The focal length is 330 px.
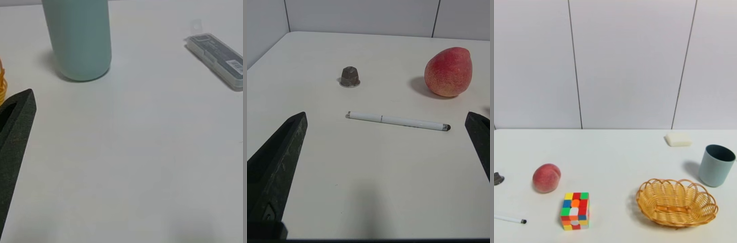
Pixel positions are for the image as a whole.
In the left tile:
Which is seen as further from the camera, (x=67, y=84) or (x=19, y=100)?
(x=67, y=84)

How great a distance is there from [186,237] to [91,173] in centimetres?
9.4

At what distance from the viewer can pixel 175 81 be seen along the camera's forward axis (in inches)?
14.94

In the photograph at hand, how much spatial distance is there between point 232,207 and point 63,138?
0.528 ft

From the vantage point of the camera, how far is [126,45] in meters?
0.465

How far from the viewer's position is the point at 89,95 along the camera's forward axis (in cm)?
36.9

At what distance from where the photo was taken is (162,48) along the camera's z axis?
0.446 meters

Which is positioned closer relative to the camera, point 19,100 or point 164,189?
point 19,100

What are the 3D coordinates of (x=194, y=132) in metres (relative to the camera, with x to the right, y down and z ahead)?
(0.068, 0.010, 0.304)

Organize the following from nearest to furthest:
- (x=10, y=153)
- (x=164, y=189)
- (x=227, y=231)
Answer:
(x=10, y=153), (x=227, y=231), (x=164, y=189)

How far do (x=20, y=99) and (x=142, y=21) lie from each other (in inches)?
17.86

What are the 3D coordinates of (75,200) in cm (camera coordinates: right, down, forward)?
(-3.4, 6.0, 25.0)

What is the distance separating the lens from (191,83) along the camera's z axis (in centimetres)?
37.2

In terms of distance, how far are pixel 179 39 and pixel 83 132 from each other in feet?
0.753

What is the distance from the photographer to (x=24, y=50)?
47.9cm

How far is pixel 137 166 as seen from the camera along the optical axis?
0.903 ft

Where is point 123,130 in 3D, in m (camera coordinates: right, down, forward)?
(0.002, 0.008, 0.316)

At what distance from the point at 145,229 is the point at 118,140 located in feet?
0.323

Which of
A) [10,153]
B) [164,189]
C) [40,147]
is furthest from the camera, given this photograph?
[40,147]

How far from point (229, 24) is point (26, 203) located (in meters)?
0.400

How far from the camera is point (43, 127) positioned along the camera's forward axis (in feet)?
1.078

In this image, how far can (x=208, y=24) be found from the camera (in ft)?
1.653

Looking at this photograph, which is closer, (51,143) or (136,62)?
(51,143)
